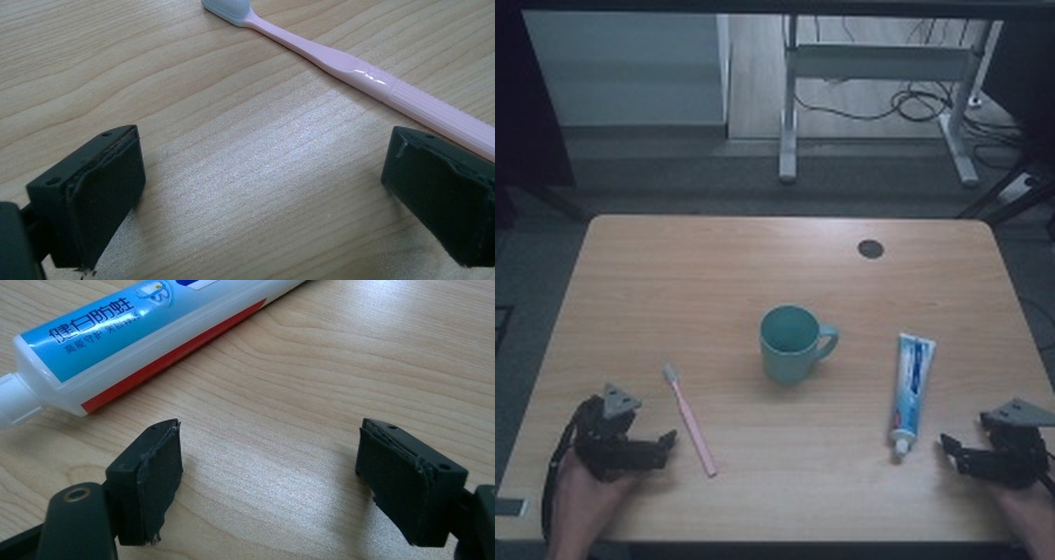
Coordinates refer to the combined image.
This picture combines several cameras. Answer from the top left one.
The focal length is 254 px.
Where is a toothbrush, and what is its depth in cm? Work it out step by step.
Position in the image: (362, 73)
Endpoints: (346, 83), (359, 59)
Span in pixels = sqrt((359 - 346)^2 + (83 - 59)^2) = 27 px
Physical span: about 1.3 cm
Distance from the camera = focal length * physical span / span in pixels = 254 * 1.3 / 27 = 12.2 cm
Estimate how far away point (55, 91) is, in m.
0.112
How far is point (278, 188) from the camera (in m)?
0.098
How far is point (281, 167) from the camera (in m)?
0.101
